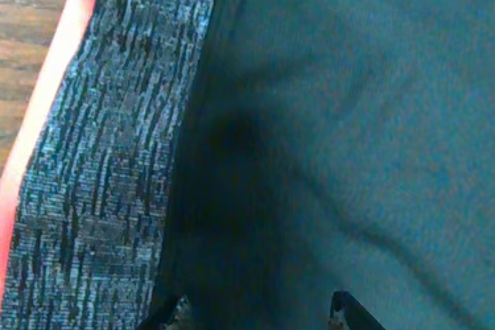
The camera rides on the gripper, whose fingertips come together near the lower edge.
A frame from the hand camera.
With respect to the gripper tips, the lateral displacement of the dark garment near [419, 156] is 2.6 inches right.
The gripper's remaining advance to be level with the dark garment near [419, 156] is 3.1 inches.
